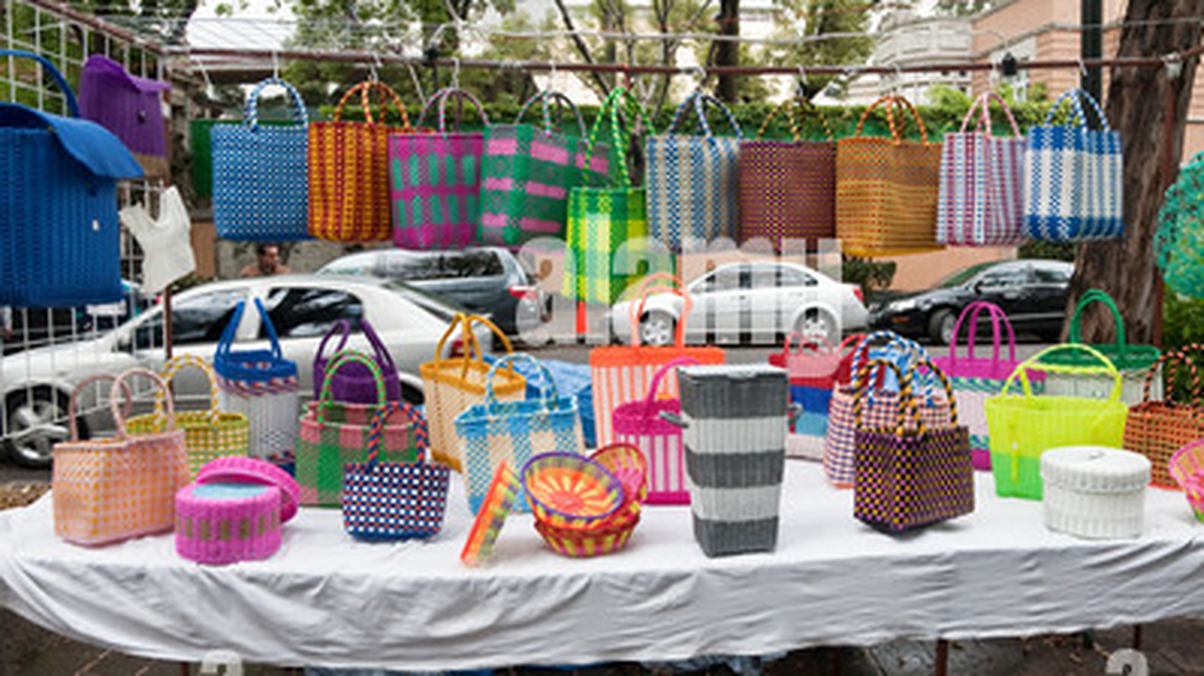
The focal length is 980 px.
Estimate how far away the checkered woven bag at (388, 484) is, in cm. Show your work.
Edge pixels: (400, 403), (400, 541)
Physical span ≈ 35.2 cm
Apparent span = 541 − 403 = 138 px
Depth = focal length × physical span / apparent span = 980 × 35.2 / 138 = 250.0 cm
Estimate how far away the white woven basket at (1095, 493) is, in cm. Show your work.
Edge pixels: (1041, 488), (1148, 488)
Physical span ≈ 27.5 cm
Apparent span = 1148 − 1041 = 107 px
Depth = focal length × physical span / apparent span = 980 × 27.5 / 107 = 251.9 cm
